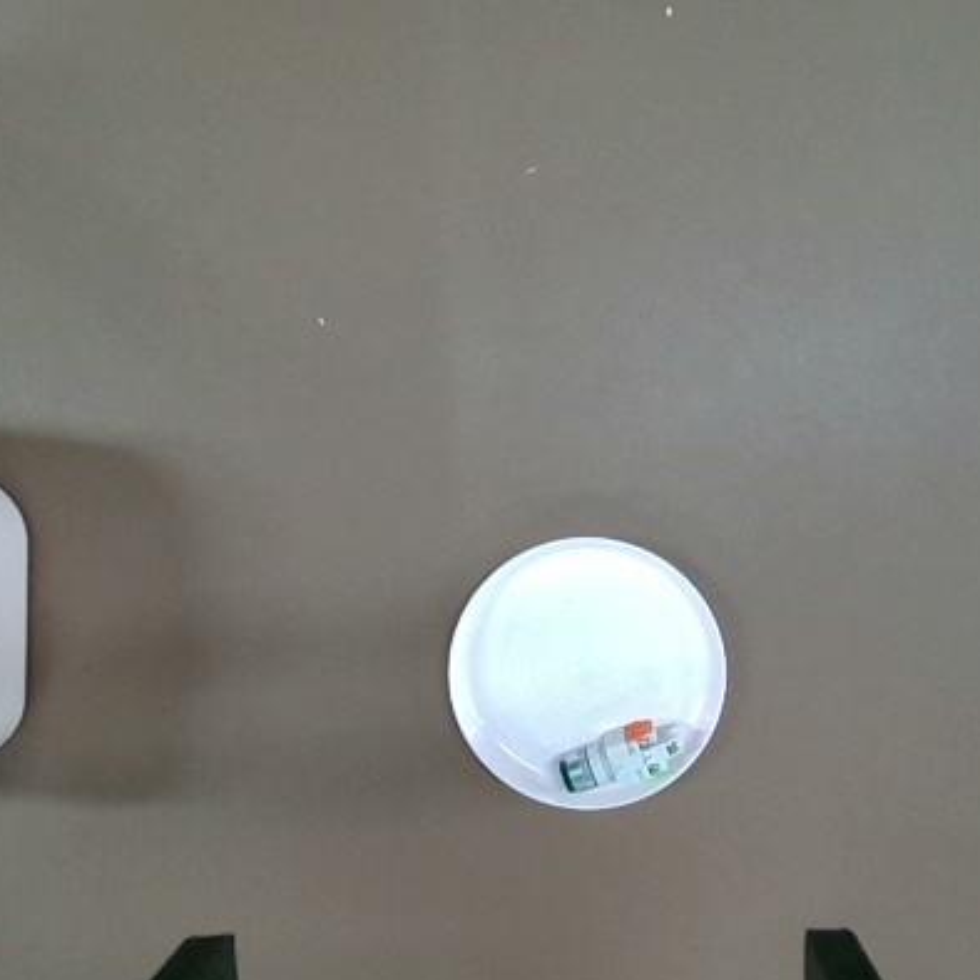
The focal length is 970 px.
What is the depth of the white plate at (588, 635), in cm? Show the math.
True span: about 18.5 cm
Edges: (464, 612), (711, 735)
Apparent span = sqrt((711 - 464)^2 + (735 - 612)^2) = 276 px
Distance from the camera = focal length * true span / apparent span = 970 * 18.5 / 276 = 65.0 cm
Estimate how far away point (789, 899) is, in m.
0.68
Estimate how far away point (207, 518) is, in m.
0.65
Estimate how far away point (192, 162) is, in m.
0.62
